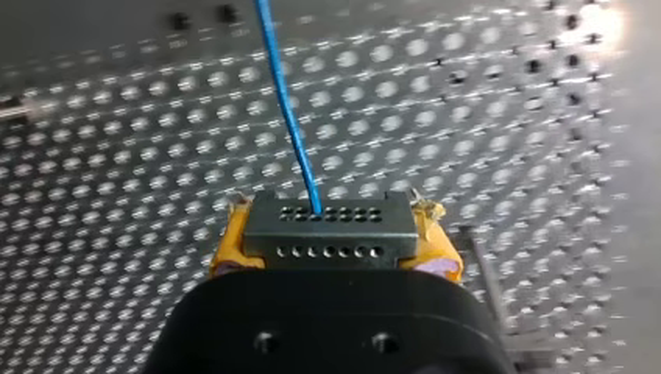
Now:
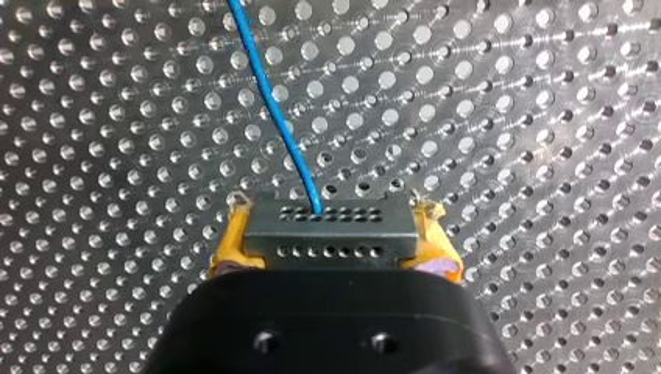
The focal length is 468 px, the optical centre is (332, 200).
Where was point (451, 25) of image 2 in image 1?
[201, 258]
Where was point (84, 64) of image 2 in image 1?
out of view
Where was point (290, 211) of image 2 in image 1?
on the gripper
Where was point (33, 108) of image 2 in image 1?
out of view
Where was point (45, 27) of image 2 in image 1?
out of view
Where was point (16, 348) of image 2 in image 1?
out of view
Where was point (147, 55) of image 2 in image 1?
out of view
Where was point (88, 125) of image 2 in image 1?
out of view
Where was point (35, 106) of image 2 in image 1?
out of view
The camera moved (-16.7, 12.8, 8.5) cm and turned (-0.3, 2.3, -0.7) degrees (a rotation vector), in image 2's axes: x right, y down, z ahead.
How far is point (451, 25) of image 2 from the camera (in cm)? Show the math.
In image 1: (201, 258)
Lens distortion: small
With the camera's turn undone = (201, 258) rotated by (0.3, -2.3, 0.7) degrees = (180, 254)
Parallax in x = 180 - 451 = -271 px
Pixels from centre = 180 - 332 = -152 px
Depth = (focal length * move right - pixels from centre * move ahead) / parallax = (468 * (-16.7) - (-152) * 8.5) / (-271) = (-7815.6 - (-1292)) / (-271) = -6523.6 / (-271) = 24.1 cm
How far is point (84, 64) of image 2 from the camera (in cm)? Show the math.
In image 1: out of view, so can't triangulate
Estimated depth ≈ 27.2 cm
